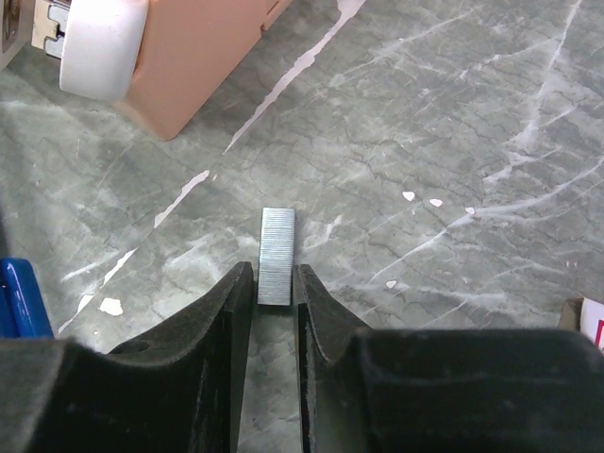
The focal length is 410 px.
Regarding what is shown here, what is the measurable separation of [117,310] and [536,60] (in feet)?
0.652

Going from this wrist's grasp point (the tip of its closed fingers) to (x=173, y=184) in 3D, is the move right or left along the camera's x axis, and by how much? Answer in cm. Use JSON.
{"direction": "left", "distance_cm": 4.1}

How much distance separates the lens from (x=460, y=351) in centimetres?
3.4

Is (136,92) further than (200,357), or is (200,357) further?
(136,92)

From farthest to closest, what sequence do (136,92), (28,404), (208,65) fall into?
(208,65) → (136,92) → (28,404)

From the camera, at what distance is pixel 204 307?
101mm

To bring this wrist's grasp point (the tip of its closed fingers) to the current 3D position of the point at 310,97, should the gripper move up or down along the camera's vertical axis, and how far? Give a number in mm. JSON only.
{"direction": "up", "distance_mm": 72}

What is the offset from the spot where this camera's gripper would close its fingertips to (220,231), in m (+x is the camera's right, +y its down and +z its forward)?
(-0.021, -0.016, 0.009)

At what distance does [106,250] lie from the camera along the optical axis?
0.157 meters

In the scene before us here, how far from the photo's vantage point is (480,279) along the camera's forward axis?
155 mm

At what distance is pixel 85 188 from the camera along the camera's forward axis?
162 mm

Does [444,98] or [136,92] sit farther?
[444,98]

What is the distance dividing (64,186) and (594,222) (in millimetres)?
209

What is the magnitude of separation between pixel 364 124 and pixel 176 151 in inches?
3.08

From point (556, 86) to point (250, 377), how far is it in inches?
6.69

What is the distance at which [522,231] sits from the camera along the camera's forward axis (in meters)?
0.159

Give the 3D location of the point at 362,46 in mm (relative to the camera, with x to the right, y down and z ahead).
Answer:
(26, -77, 177)

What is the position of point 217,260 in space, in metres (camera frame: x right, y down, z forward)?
(-0.032, 0.013, 0.156)

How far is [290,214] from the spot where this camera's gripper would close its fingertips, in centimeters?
2.5

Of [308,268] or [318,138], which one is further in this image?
[318,138]

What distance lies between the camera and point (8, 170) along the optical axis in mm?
164

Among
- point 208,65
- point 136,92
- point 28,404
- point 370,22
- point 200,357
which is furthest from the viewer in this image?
point 370,22

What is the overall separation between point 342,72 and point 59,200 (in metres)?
0.128

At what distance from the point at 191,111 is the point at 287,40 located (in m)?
0.053

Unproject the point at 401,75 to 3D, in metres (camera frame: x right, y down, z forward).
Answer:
(0.042, -0.063, 0.173)

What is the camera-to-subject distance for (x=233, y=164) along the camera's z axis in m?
0.164

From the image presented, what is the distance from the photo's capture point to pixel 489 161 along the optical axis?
165 millimetres
